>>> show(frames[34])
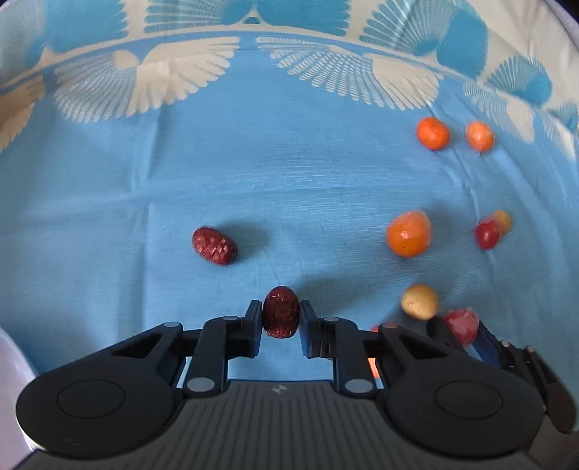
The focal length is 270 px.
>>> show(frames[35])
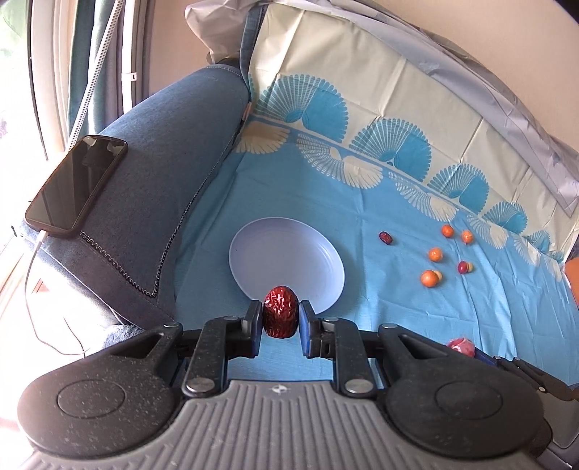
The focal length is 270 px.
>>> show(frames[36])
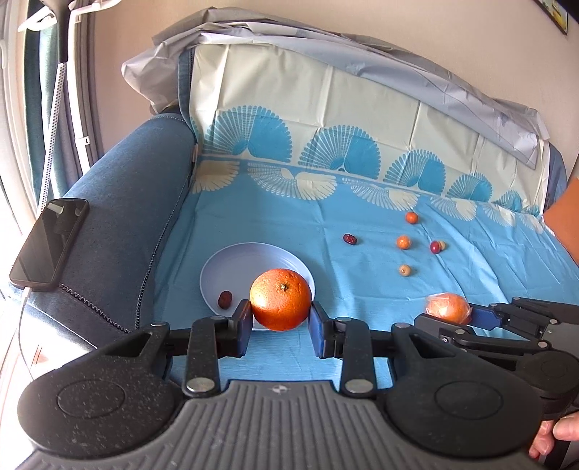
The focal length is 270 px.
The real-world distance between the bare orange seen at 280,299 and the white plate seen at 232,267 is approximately 373mm.
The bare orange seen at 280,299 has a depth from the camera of 138mm.
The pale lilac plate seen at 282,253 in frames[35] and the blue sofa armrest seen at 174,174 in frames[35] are 230mm apart.
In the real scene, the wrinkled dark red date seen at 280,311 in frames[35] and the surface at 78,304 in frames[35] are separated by 301mm, point to point.
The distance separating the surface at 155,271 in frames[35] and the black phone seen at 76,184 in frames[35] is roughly 154mm.
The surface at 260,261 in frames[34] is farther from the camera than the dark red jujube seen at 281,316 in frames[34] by 52mm.
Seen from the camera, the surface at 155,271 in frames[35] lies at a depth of 329mm.
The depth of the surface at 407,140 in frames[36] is 801mm.
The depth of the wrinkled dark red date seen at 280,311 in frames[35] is 135mm.
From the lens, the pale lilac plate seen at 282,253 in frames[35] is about 479mm away.
